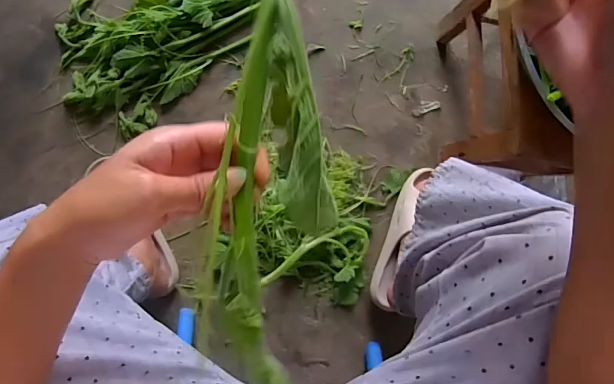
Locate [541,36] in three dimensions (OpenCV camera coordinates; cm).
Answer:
(14.9, -9.8, 24.6)

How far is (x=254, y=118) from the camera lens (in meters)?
0.26

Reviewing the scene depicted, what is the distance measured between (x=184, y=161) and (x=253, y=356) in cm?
13.1

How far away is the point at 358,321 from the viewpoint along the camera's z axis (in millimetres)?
812

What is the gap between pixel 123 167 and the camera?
235mm

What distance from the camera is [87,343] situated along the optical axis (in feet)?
1.17

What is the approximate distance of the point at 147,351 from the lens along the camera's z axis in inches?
16.60

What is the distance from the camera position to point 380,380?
1.317 feet

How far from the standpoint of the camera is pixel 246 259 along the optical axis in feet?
0.86

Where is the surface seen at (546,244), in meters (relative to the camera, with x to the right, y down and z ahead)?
(0.193, 0.037, 0.327)

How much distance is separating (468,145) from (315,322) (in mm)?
396

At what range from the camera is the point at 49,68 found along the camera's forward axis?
2.347 ft

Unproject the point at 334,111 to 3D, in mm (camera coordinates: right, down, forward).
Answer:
(50, -139, 784)

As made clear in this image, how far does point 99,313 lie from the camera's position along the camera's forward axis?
39.8cm
